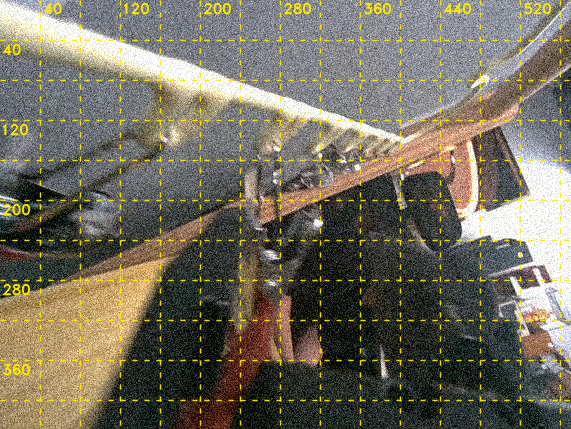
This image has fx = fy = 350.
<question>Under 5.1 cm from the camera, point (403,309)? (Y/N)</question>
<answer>N.</answer>
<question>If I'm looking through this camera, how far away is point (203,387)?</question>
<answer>Somewhere near 5.7 cm.</answer>
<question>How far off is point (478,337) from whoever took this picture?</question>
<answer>About 5.7 cm from the camera.</answer>
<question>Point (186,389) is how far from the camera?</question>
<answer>Maybe 5.1 cm.</answer>
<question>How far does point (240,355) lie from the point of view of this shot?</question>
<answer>I'd estimate 7.2 cm.</answer>
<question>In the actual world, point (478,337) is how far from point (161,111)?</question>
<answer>I get 10.2 cm.</answer>
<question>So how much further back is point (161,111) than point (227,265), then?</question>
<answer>Something like 3.8 cm.</answer>
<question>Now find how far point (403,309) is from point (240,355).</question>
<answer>That's roughly 3.6 cm.</answer>
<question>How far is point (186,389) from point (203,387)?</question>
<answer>About 0.6 cm apart.</answer>
